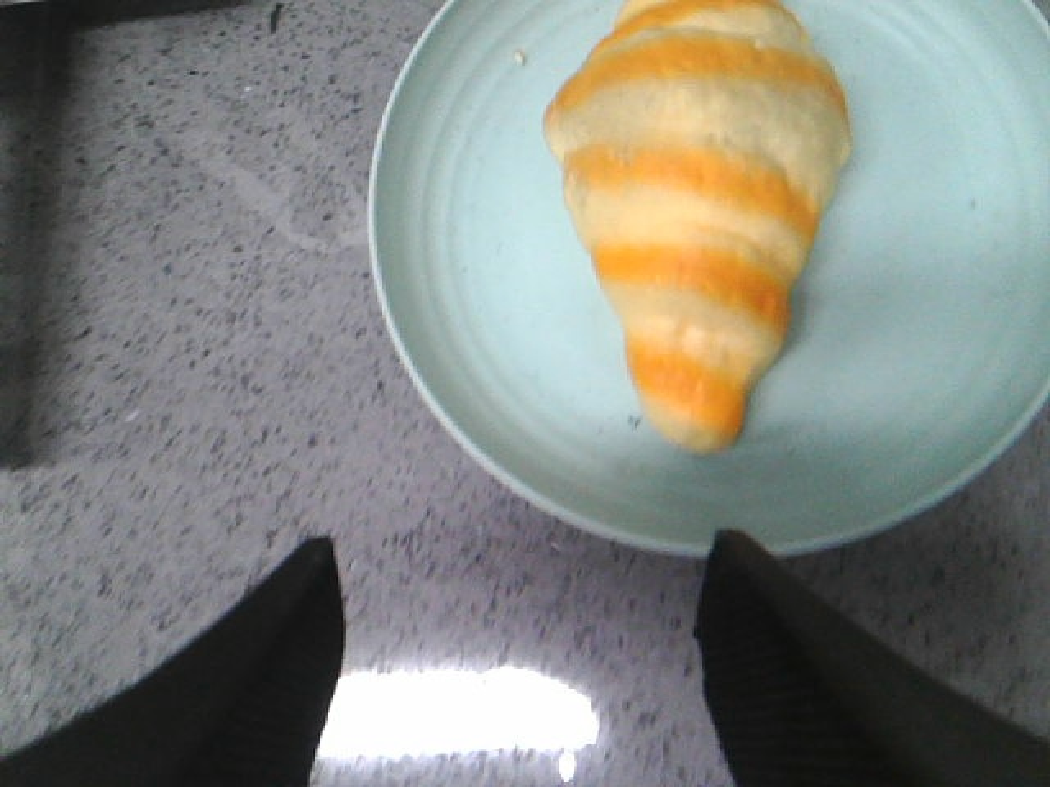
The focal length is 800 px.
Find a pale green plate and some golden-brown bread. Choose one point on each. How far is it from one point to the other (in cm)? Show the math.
Pale green plate: at (913, 369), depth ≈ 23.3 cm
Golden-brown bread: at (698, 131), depth ≈ 20.9 cm
Offset across the image ≈ 9.1 cm
Depth offset = 23.3 − 20.9 = 2.4 cm
Straight-line distance = √(offset across the image² + depth offset²) = √(9.1² + 2.4²) = 9.4 cm
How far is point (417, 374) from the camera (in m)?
0.227
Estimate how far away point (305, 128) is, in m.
0.279
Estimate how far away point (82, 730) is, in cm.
7.0
